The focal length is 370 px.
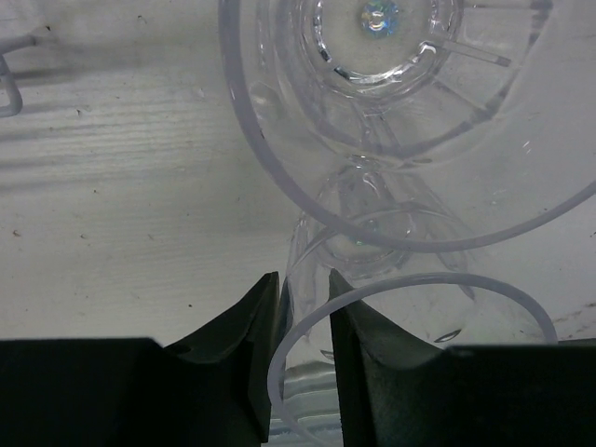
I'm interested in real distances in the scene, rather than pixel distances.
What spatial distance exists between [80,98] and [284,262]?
0.374 ft

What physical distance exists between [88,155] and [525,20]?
0.182 metres

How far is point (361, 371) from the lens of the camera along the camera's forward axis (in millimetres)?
72

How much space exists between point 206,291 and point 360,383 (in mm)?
141

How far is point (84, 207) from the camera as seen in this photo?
16.9 centimetres

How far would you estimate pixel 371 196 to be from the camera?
17.5 centimetres

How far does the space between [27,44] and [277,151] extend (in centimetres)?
10.0

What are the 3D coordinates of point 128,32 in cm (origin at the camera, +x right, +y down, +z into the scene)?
(-6.5, -7.2, 13.2)

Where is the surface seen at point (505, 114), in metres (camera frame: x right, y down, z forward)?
(0.084, -0.049, 0.153)

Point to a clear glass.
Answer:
[419,348]

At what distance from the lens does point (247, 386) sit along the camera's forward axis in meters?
0.071

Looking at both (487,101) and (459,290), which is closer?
(487,101)

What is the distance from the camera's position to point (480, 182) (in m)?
0.172

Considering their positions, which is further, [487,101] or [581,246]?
[581,246]

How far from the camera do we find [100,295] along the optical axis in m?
0.198

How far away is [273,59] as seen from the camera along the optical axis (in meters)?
0.139

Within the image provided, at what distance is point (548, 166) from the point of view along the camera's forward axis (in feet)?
0.549

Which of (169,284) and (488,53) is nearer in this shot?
(488,53)
